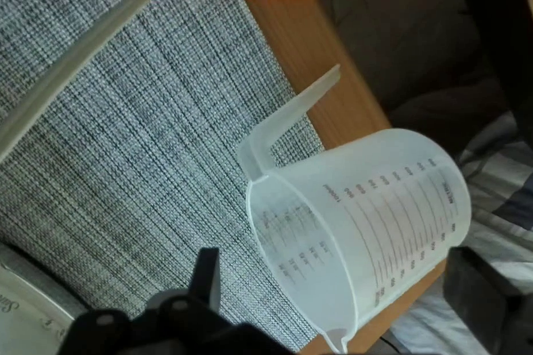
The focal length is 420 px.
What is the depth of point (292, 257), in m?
0.359
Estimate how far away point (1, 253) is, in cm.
25.3
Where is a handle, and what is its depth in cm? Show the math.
Location: (255, 161)
Endpoints: (243, 170), (338, 64)
Size in the image = sqrt((338 - 243)^2 + (170 - 64)^2) = 142 px
Real size ≈ 10.7 cm
Distance from the camera = focal length * real size / size in the image = 420 * 10.7 / 142 = 31.6 cm
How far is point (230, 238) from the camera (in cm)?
34.0
